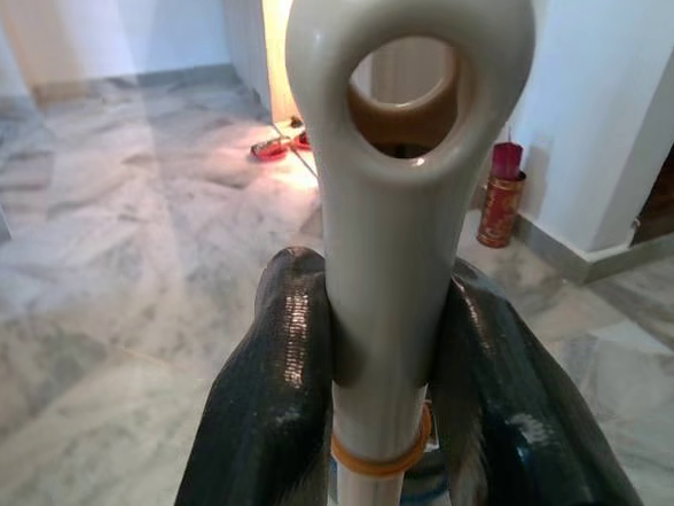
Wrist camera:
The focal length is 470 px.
the spot at pixel (485, 213) camera distance (m): 1.33
lens-to-spot at pixel (353, 444) distance (m): 0.10
nearer to lens (the spot at pixel (10, 401) / the spot at pixel (499, 224)): spot at pixel (10, 401)
